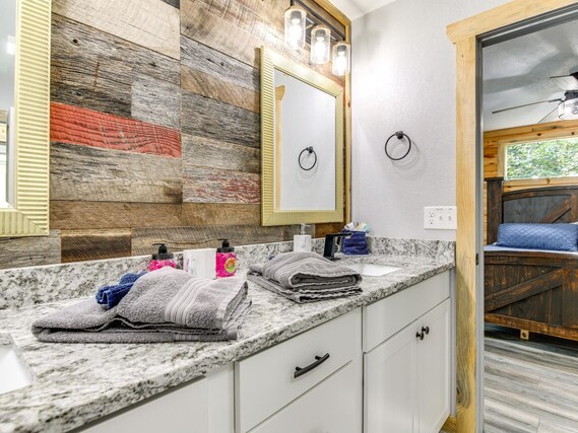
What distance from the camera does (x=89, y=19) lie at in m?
1.02

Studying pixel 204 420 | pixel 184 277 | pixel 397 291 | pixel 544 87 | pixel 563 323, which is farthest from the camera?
pixel 544 87

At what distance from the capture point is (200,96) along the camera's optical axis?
51.5 inches

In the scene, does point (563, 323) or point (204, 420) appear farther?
point (563, 323)

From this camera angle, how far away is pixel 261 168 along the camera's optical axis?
5.08ft

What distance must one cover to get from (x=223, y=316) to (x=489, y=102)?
4.34 metres

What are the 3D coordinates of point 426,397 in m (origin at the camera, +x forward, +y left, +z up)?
(1.46, -0.59, -0.78)

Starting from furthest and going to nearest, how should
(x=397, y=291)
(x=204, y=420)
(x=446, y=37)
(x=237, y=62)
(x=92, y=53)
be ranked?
1. (x=446, y=37)
2. (x=237, y=62)
3. (x=397, y=291)
4. (x=92, y=53)
5. (x=204, y=420)

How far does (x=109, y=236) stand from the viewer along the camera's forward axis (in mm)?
1063

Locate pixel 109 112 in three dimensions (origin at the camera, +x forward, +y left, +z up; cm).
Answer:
(106, 56, 32)

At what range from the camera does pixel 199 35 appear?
4.29 feet

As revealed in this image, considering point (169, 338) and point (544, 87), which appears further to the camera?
point (544, 87)

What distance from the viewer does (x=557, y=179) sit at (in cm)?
439

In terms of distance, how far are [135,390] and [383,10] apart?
2231mm

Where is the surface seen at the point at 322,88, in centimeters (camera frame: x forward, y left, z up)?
(189, -19, 71)

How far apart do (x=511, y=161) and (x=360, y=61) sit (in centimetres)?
390

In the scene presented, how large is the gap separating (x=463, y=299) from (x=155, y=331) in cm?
154

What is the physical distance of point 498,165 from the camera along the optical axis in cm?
487

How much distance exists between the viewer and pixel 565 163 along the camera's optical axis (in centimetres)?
440

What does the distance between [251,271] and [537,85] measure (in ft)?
12.0

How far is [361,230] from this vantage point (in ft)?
6.40

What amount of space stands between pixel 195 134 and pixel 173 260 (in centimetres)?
49

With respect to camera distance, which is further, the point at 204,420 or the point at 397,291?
the point at 397,291
